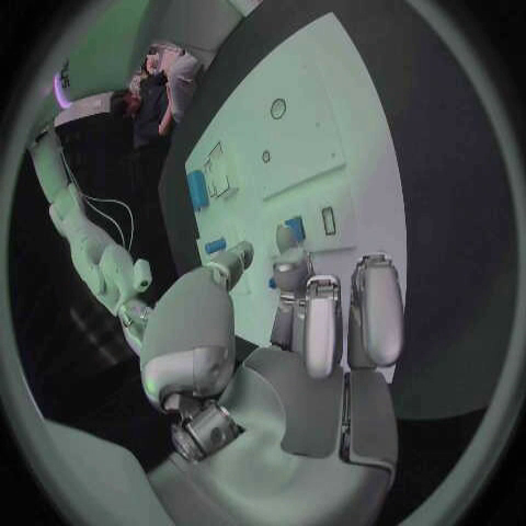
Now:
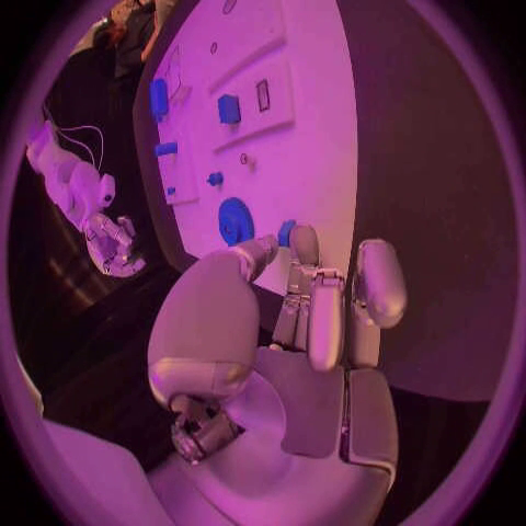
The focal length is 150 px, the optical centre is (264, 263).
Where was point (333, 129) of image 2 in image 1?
[388, 252]
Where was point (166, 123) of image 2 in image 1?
[206, 215]
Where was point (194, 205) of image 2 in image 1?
[245, 299]
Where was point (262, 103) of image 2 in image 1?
[328, 228]
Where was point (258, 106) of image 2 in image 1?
[323, 230]
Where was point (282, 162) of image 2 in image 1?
[345, 278]
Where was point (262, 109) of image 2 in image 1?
[328, 232]
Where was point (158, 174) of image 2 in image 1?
[195, 259]
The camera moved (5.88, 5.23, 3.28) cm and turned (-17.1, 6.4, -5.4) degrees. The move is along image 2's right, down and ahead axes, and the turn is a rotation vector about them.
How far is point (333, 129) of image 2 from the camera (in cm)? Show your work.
Match in image 1: (388, 252)
Lens distortion: too large to triangulate
Estimated depth ≈ 9.6 cm
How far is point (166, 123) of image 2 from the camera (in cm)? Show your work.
Match in image 1: (206, 215)
Lens distortion: too large to triangulate
Estimated depth ≈ 21.2 cm
